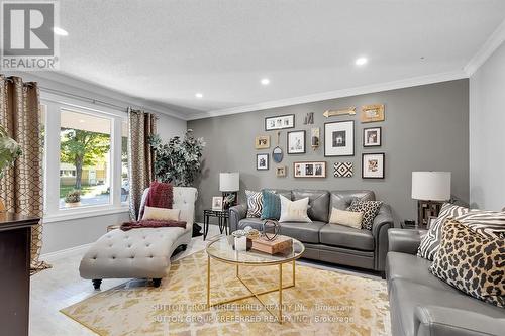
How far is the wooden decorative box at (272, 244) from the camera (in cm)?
223.0
